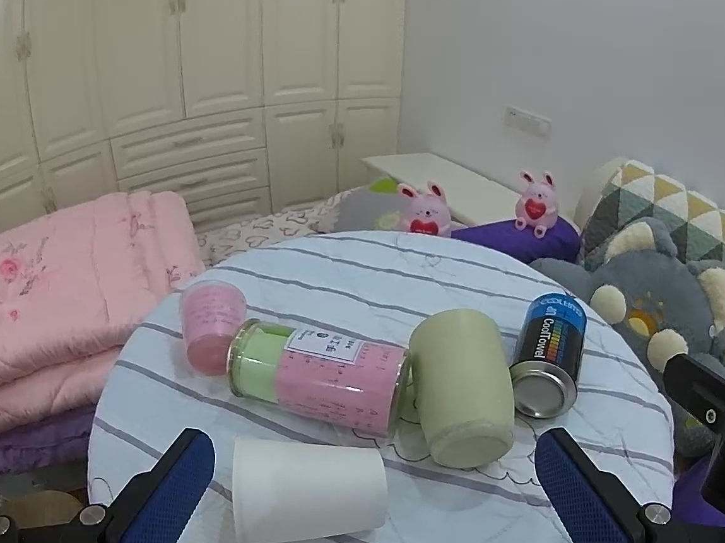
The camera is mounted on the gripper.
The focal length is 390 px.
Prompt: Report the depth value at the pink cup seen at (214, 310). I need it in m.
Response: about 0.324 metres

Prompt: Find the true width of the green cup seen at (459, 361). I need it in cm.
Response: about 6.9 centimetres

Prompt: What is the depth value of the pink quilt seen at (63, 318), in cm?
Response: about 63.4 centimetres

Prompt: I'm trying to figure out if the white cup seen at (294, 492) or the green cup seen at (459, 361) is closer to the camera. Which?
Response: the white cup

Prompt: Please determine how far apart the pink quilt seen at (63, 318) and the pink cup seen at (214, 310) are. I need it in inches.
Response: about 23.7 inches

